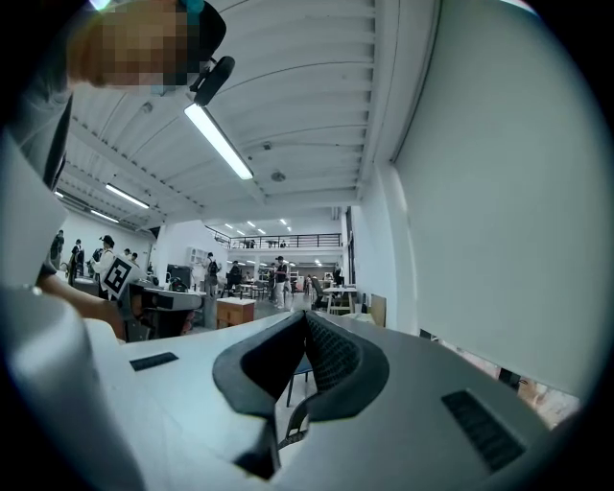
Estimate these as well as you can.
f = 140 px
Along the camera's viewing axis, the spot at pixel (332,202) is 2.64 metres out.
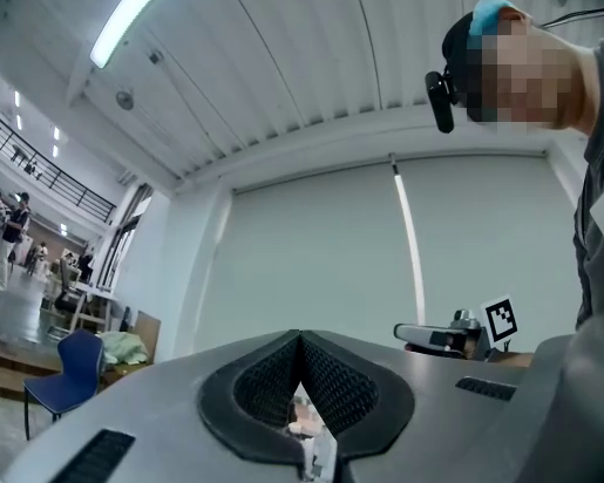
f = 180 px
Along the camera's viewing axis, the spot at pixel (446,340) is 0.19 metres out.
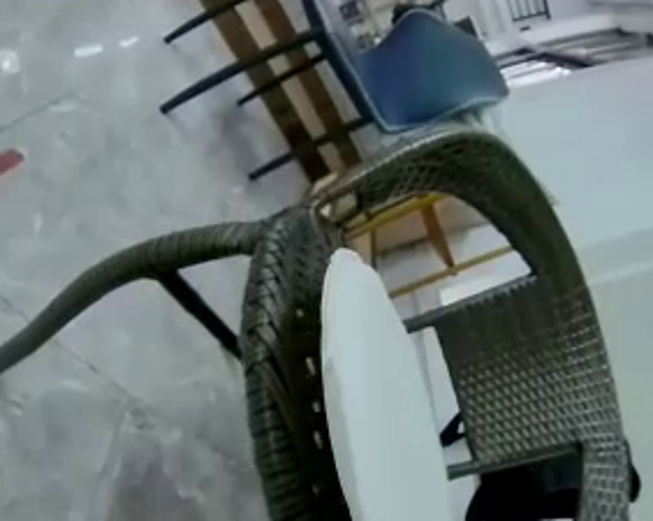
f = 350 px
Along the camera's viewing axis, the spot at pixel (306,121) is 1.52 metres out.
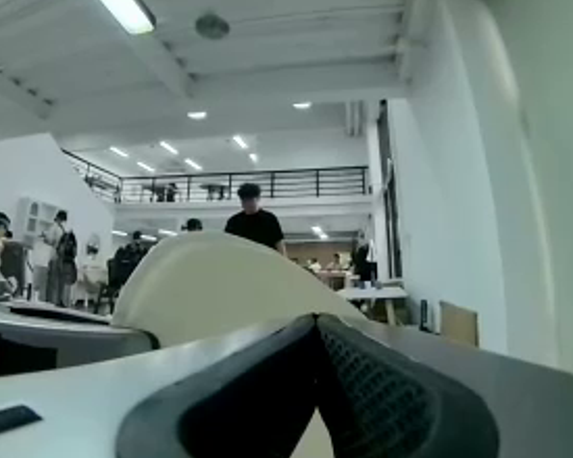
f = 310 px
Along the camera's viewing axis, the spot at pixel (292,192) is 4.42 metres out.
